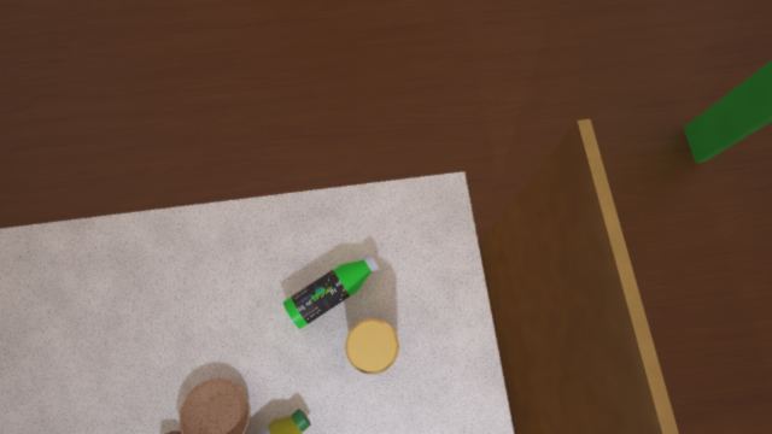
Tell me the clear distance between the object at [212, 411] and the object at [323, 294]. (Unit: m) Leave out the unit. 0.119
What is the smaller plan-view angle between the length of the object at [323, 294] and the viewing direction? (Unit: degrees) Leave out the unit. 58
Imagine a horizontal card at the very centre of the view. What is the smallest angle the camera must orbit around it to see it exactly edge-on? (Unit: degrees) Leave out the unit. 74
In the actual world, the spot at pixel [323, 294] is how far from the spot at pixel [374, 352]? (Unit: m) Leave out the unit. 0.131
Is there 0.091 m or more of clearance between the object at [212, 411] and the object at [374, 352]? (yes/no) yes
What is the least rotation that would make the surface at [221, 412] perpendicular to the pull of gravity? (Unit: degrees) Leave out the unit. 0
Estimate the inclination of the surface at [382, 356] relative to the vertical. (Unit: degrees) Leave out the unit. 90
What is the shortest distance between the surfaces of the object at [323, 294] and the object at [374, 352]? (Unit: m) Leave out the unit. 0.048
